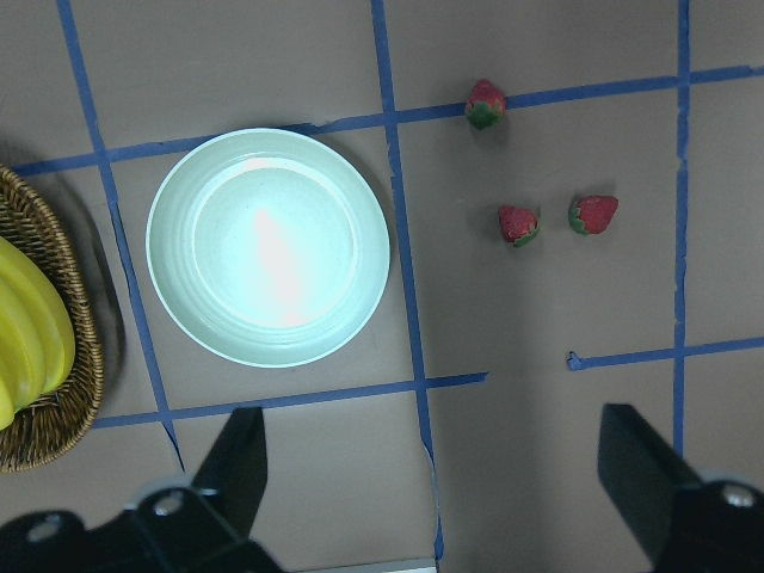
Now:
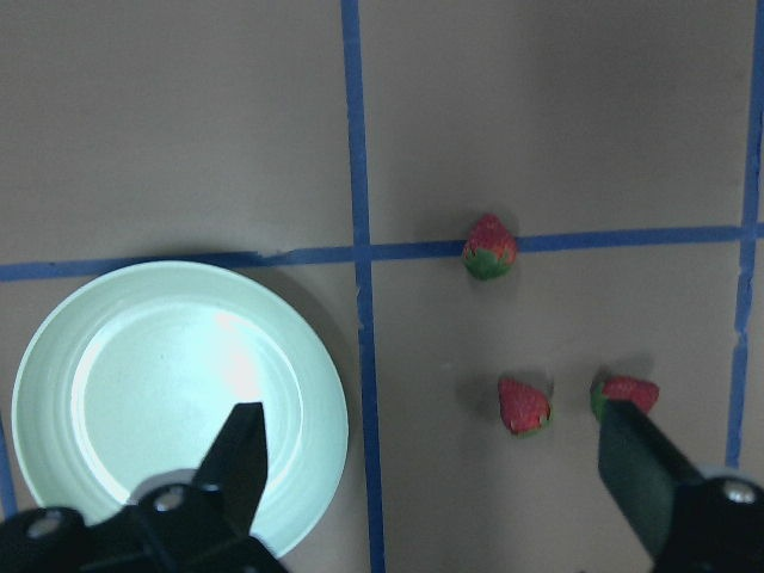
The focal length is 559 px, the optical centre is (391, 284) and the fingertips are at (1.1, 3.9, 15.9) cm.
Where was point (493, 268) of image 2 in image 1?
[488, 116]
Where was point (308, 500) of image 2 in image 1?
[363, 304]
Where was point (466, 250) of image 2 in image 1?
[467, 105]
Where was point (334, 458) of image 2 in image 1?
[380, 273]
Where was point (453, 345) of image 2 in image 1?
[462, 184]
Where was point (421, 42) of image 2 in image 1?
out of view
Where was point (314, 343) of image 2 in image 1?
[361, 186]
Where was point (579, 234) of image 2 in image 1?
[553, 91]
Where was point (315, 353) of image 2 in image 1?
[362, 193]
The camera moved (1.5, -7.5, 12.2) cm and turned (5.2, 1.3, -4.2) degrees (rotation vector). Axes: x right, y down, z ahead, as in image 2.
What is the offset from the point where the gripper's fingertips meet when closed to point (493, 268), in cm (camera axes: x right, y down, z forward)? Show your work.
In image 1: (488, 116)
Lens distortion: small
Without the rotation = (488, 116) rotated by (-5.2, -1.3, 4.2) degrees = (483, 177)
Shift in y = 177 - 268 = -91 px
Pixels from centre = 177 - 284 = -107 px
Depth = (focal length * move down - pixels from centre * move ahead) / shift = (559 * (-7.5) - (-107) * 12.2) / (-91) = (-4192.5 - (-1305.4)) / (-91) = -2887.1 / (-91) = 31.7 cm
Right of the camera = (x - centre x) * depth / focal length = (493 - 391) * 31.7 / 559 = 5.8 cm
Down from the camera = (y - centre y) * depth / focal length = (268 - 284) * 31.7 / 559 = -0.9 cm
From the fingertips = (right, down, depth) - fingertips = (5.8, -0.9, 31.7) - (1.1, 3.9, 15.9) = (4.7, -4.8, 15.8) cm
Between the fingers? no
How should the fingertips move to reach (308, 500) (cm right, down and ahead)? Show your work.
In image 1: (363, 304)
Lens distortion: small
Without the rotation = (363, 304) rotated by (-5.2, -1.3, 4.2) degrees = (347, 353)
Shift in y = 353 - 500 = -147 px
Pixels from centre = 353 - 284 = 69 px
Depth = (focal length * move down - pixels from centre * move ahead) / shift = (559 * (-7.5) - 69 * 12.2) / (-147) = (-4192.5 - 841.8) / (-147) = -5034.3 / (-147) = 34.2 cm
Right of the camera = (x - centre x) * depth / focal length = (308 - 391) * 34.2 / 559 = -5.1 cm
Down from the camera = (y - centre y) * depth / focal length = (500 - 284) * 34.2 / 559 = 13.2 cm
From the fingertips = (right, down, depth) - fingertips = (-5.1, 13.2, 34.2) - (1.1, 3.9, 15.9) = (-6.2, 9.3, 18.3) cm
Between the fingers? no
